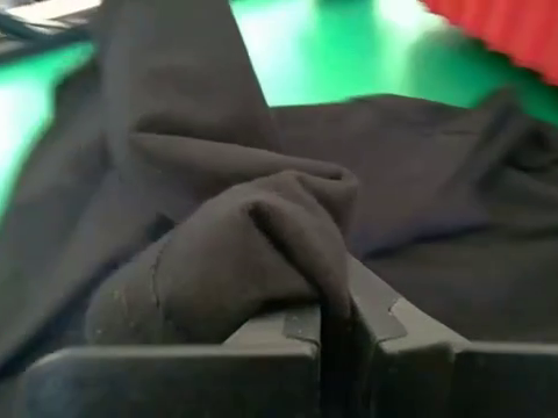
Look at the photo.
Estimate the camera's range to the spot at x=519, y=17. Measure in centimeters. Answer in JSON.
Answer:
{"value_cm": 30.2}
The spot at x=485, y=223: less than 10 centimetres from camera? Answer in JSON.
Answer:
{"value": false}
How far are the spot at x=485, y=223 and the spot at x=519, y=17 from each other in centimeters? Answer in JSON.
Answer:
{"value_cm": 19.5}
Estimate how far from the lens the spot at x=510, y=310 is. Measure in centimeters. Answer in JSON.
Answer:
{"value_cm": 19.4}
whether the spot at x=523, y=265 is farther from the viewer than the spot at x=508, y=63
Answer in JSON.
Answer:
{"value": false}
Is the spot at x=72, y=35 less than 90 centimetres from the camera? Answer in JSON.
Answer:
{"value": true}
